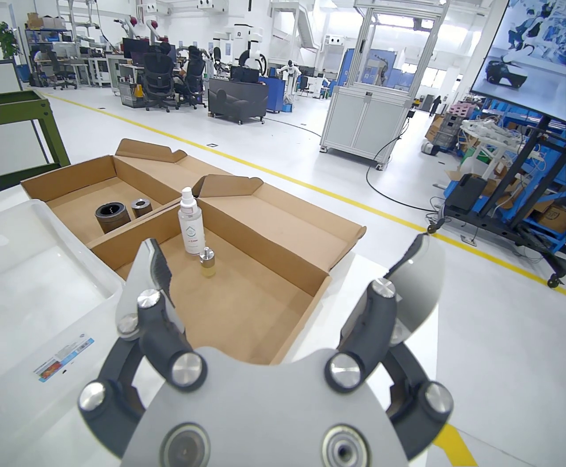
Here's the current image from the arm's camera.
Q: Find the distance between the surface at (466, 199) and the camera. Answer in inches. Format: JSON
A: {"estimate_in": 63.8}
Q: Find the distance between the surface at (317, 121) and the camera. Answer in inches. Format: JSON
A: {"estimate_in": 198.2}
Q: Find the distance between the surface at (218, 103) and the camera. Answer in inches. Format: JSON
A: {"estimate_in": 141.4}
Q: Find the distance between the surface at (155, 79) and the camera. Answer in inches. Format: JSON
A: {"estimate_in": 134.8}
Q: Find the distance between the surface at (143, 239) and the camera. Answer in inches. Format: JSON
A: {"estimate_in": 15.7}
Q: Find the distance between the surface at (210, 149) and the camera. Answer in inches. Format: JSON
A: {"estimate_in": 99.2}
